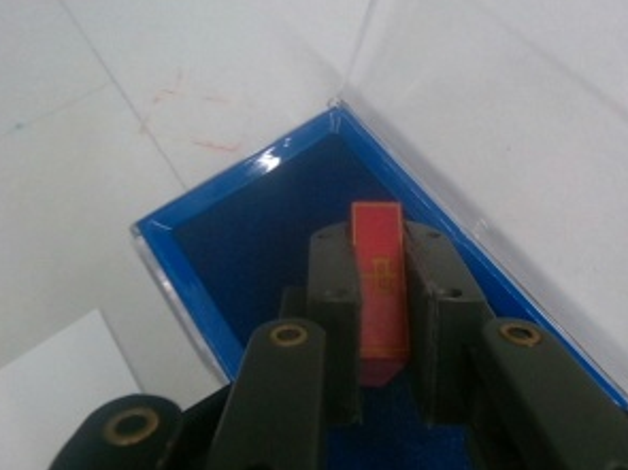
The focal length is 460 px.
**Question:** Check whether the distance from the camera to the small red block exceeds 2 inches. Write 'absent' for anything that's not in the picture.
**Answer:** Yes

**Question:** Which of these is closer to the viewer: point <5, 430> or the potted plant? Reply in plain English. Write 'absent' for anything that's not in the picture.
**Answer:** absent

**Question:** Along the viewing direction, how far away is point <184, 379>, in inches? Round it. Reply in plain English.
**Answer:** Depth: 6 inches.

